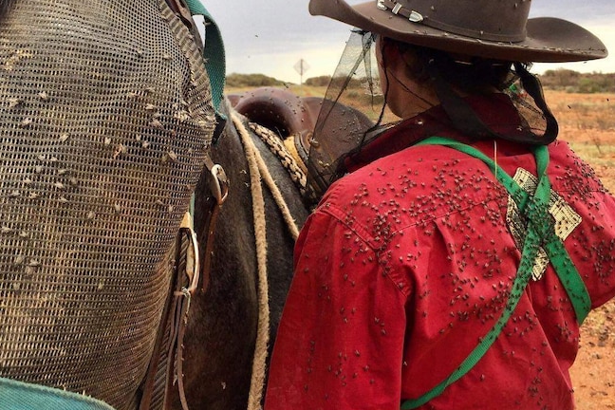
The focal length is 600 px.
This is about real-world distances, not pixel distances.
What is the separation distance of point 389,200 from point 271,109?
1.99 meters

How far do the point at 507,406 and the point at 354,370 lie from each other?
1.26 feet

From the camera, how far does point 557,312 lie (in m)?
1.50

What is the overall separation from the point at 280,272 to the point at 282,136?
4.34ft

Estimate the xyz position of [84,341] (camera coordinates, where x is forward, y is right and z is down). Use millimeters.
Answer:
(990, -371, 227)

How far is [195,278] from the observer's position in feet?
4.38

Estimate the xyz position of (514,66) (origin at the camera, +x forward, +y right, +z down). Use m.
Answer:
(1.73, 0.59, -0.40)

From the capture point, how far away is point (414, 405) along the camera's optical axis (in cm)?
145

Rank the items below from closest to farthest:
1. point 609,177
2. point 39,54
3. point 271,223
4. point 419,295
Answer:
1. point 39,54
2. point 419,295
3. point 271,223
4. point 609,177

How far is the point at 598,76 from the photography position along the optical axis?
5742cm

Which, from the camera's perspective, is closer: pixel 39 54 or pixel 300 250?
pixel 39 54

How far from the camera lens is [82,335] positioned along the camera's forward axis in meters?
0.98

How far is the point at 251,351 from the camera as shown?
1.91 metres

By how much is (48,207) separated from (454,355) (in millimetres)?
926

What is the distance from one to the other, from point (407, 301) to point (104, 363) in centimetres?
64

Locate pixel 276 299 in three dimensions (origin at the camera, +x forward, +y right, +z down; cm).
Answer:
(205, -11, 32)

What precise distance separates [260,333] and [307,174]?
2.17ft

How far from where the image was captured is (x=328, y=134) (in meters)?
2.08

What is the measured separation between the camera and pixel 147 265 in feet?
3.54

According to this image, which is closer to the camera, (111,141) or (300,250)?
(111,141)

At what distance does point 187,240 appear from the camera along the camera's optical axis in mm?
1354

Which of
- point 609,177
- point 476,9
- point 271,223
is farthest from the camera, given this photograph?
point 609,177

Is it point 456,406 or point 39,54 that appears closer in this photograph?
point 39,54
